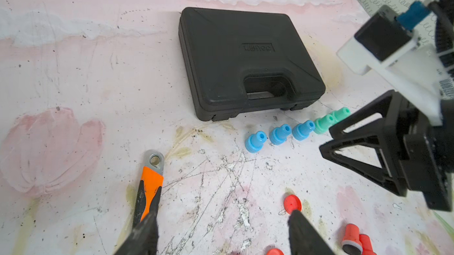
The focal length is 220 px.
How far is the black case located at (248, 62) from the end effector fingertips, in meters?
It's 0.286m.
